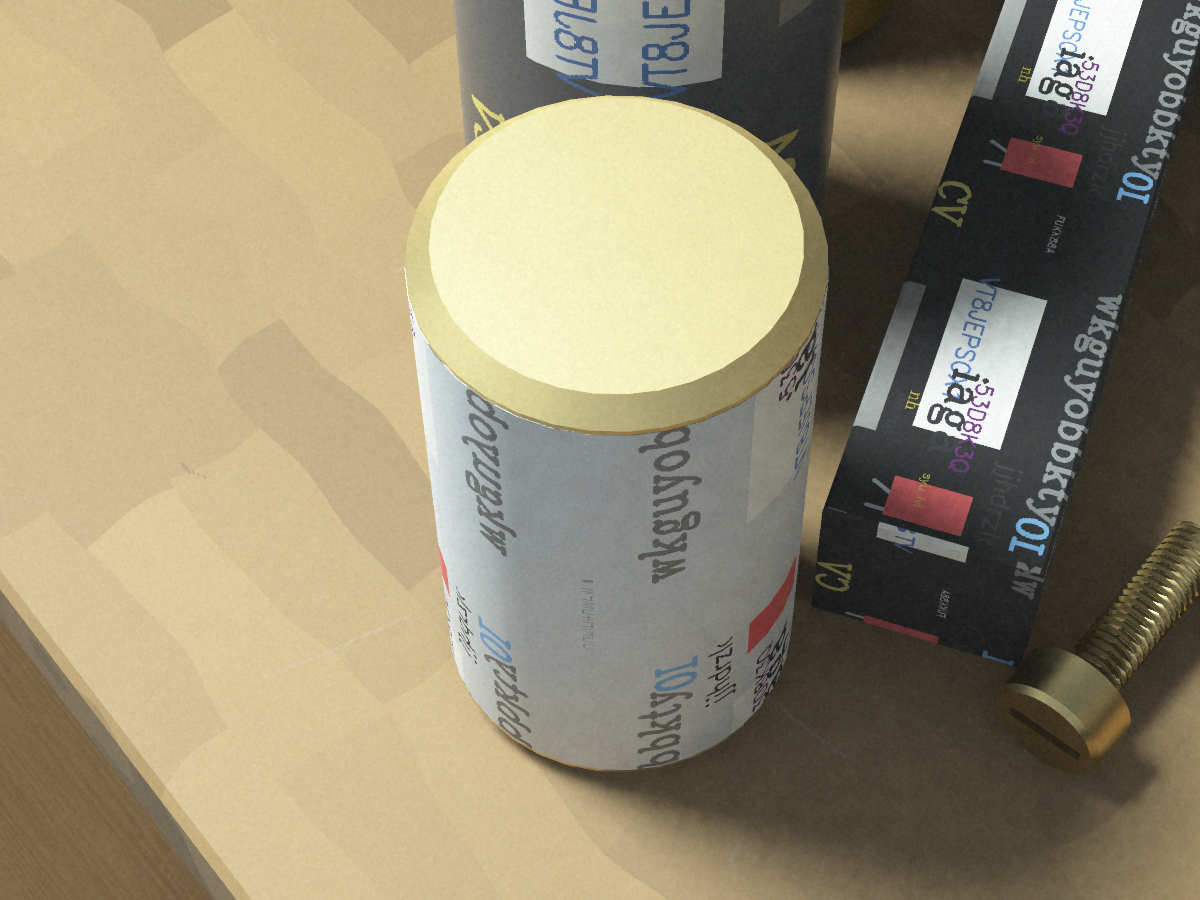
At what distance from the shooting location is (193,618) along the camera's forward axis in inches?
19.48

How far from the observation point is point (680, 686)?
0.447 meters

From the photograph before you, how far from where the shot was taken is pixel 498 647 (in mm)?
447

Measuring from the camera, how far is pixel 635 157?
0.400m

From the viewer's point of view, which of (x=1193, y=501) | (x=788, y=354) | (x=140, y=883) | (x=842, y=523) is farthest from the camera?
(x=140, y=883)

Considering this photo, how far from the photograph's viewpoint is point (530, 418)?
37.8 centimetres

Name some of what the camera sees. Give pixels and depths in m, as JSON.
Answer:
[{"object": "bolt", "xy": [1089, 679], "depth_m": 0.460}]

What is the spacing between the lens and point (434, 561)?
501 mm

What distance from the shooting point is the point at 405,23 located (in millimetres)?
581

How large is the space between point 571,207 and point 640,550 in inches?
2.20

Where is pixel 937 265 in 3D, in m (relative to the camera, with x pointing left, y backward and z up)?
(-0.066, -0.495, 0.036)

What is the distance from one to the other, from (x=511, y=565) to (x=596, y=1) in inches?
3.76

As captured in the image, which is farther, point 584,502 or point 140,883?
point 140,883

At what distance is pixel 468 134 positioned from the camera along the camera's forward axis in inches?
19.27

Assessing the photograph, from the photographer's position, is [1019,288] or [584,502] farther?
[1019,288]

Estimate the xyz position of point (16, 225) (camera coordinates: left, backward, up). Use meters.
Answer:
(0.127, -0.549, 0.049)

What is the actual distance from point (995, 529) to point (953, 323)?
0.153 feet

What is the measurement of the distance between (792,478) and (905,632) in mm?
83
